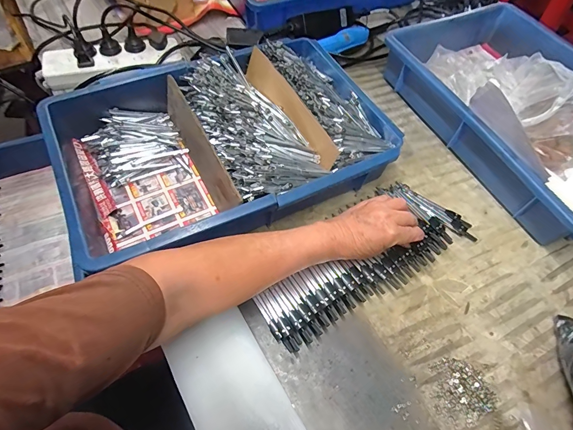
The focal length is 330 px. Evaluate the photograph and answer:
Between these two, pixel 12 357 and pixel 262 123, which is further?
pixel 262 123

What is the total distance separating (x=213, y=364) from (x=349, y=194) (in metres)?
0.299

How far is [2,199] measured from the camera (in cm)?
60.7

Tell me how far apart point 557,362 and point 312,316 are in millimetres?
293

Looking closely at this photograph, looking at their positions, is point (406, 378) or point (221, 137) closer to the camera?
point (406, 378)

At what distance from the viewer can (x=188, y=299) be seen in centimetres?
29.1

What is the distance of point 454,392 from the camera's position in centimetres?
35.9

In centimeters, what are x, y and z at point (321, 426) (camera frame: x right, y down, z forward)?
(3.5, 21.7, 33.2)

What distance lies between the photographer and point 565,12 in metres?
1.416

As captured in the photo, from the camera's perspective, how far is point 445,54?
613 millimetres

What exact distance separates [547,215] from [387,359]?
0.301 metres

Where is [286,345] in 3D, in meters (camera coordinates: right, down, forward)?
(-0.001, 0.149, 0.374)

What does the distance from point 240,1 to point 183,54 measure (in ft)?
0.746

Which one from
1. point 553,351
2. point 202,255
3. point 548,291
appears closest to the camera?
point 202,255

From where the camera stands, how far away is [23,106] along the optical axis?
4.228ft

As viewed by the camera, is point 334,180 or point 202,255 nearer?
point 202,255

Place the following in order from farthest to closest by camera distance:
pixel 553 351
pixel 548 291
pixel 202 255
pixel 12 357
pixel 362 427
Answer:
pixel 548 291
pixel 553 351
pixel 362 427
pixel 202 255
pixel 12 357

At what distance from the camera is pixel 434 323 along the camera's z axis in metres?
0.404

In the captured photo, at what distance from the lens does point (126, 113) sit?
19.74 inches

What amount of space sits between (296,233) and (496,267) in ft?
0.943

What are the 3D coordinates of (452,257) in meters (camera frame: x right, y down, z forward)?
(0.226, 0.059, 0.456)

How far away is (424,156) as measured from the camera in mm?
552

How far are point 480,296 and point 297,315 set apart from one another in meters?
0.242
